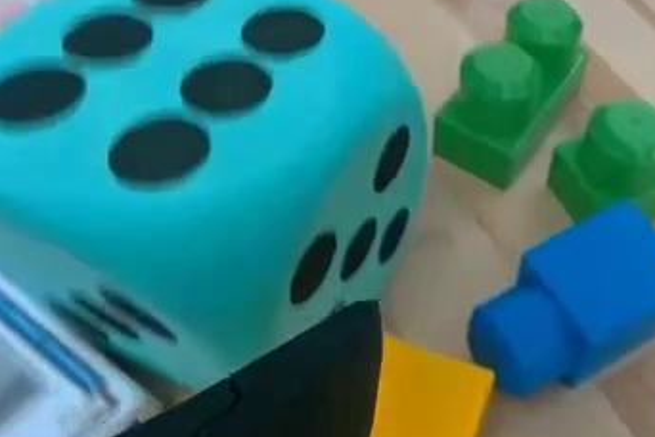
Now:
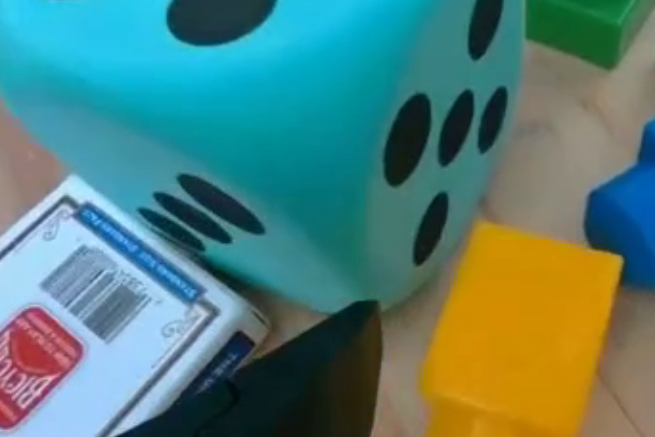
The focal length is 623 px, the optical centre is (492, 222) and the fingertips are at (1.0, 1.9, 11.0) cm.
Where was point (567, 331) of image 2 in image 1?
out of view
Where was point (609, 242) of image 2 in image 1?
[487, 354]
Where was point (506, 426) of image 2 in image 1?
out of view
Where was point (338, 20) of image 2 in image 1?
[261, 172]
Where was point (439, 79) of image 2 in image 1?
[345, 214]
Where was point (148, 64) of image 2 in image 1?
[87, 196]
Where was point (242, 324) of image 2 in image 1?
[140, 414]
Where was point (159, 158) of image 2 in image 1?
[81, 269]
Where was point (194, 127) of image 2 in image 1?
[119, 252]
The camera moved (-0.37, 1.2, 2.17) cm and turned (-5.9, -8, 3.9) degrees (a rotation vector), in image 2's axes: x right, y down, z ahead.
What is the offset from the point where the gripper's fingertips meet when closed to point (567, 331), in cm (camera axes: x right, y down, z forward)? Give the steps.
Match in image 1: out of view, so can't triangulate
Depth by eye ≈ 11.8 cm
Right of the camera = (x − centre x) × depth / focal length = (567 − 492) × 11.8 / 623 = 1.4 cm
Down from the camera = (y − centre y) × depth / focal length = (331 − 222) × 11.8 / 623 = 2.1 cm
Offset = (right, down, depth) − fingertips = (1.4, 2.1, 11.8) − (1.0, 1.9, 11.0) = (0.4, 0.2, 0.8) cm
Between the fingers? maybe
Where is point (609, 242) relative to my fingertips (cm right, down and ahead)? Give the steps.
Match in image 1: (487, 354)
Lens distortion: small
Corrected for the turn = (487, 354) rotated by (5.9, 8, -3.9) degrees = (581, 286)
Shift in y = 286 − 242 = 44 px
Pixels from centre = 286 − 222 = 64 px
Depth = (focal length × move down − pixels from centre × move ahead) / shift = (623 × 1.2 − 64 × 2.17) / 44 = (747.6 − 138.88) / 44 = 608.72 / 44 = 13.8 cm
Right of the camera = (x − centre x) × depth / focal length = (609 − 492) × 13.8 / 623 = 2.6 cm
Down from the camera = (y − centre y) × depth / focal length = (242 − 222) × 13.8 / 623 = 0.4 cm
Offset = (right, down, depth) − fingertips = (2.6, 0.4, 13.8) − (1.0, 1.9, 11.0) = (1.6, -1.5, 2.8) cm
Between the fingers? no
